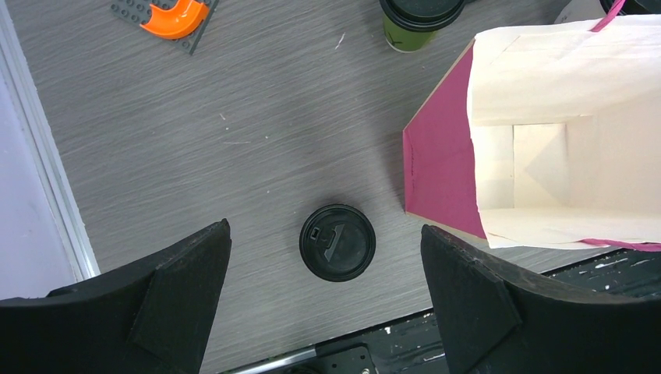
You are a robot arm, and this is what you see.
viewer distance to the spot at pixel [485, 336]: 8.9 cm.
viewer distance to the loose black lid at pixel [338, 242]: 41.3 cm.
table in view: 1.
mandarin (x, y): Not found.
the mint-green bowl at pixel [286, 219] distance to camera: No mint-green bowl in this image.
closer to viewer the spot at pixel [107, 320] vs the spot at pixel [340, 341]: The spot at pixel [107, 320].
